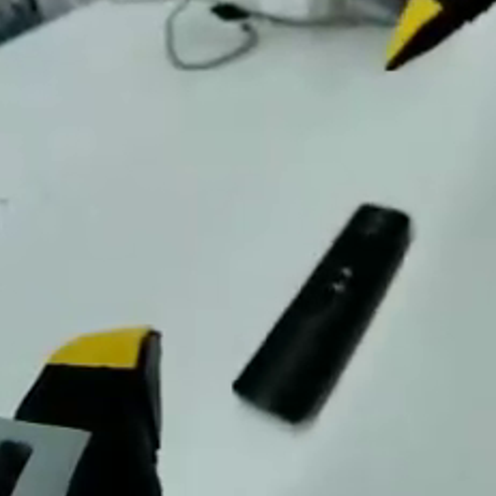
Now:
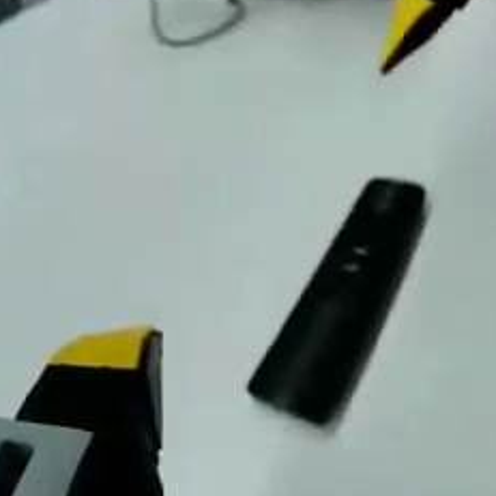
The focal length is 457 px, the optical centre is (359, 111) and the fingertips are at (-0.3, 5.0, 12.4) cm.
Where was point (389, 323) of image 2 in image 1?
[367, 336]
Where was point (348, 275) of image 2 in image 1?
[334, 293]
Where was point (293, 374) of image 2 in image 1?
[275, 377]
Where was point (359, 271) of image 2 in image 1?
[344, 290]
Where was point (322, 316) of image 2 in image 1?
[305, 328]
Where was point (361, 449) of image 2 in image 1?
[344, 451]
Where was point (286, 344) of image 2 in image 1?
[271, 351]
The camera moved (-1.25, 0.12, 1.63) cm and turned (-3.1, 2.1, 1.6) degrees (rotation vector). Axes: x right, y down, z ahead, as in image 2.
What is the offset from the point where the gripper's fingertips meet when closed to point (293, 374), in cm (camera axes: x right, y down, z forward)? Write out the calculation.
In image 1: (275, 377)
Lens distortion: too large to triangulate
Depth by eye ≈ 16.8 cm
Right of the camera ≈ -2.8 cm
Down from the camera ≈ 11.1 cm
From the fingertips = (right, down, depth) - fingertips = (-2.8, 11.1, 16.8) - (-0.3, 5.0, 12.4) = (-2.5, 6.1, 4.4) cm
Between the fingers? no
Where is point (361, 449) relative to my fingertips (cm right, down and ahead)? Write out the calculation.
In image 1: (344, 451)
Lens distortion: too large to triangulate
Depth by eye ≈ 14.7 cm
Right of the camera ≈ 0.1 cm
Down from the camera ≈ 13.6 cm
From the fingertips = (right, down, depth) - fingertips = (0.1, 13.6, 14.7) - (-0.3, 5.0, 12.4) = (0.4, 8.6, 2.3) cm
Between the fingers? no
